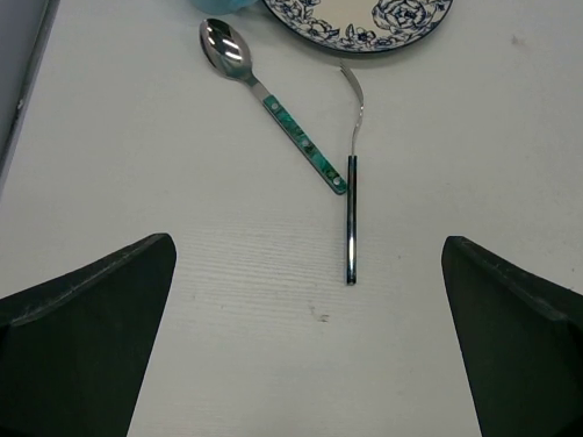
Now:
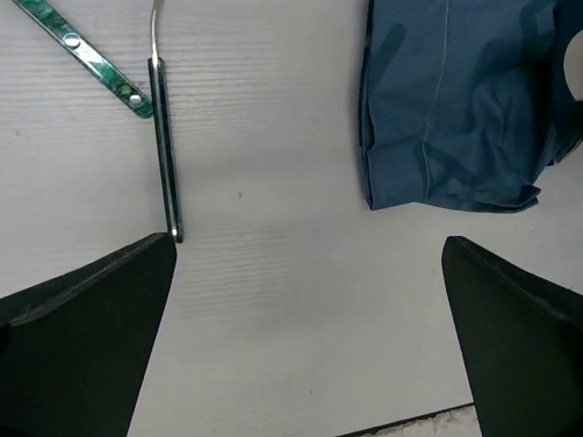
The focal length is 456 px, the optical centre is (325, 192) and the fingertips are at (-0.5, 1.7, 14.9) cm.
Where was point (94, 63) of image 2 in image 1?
[316, 157]
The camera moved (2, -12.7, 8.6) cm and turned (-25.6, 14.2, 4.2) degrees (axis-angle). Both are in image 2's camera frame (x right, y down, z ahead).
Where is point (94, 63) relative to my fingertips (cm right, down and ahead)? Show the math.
Match in image 1: (316, 157)
Lens distortion: small
Without the rotation = (316, 157) rotated by (25.6, -14.2, -4.2) degrees = (176, -73)
Disparity in y = -73 − 63 = -136 px
Pixels from centre = -73 − 192 = -265 px
Depth = (focal length × move down − pixels from centre × move ahead) / disparity = (456 × (-12.7) − (-265) × 8.6) / (-136) = (-5791.2 − (-2279)) / (-136) = -3512.2 / (-136) = 25.8 cm
Right of the camera ≈ -13.2 cm
Down from the camera ≈ -7.4 cm
From the fingertips = (right, down, depth) − fingertips = (-13.2, -7.4, 25.8) − (-0.5, 1.7, 14.9) = (-12.7, -9.1, 10.9) cm
If I closed now, would that point be between the fingertips? no
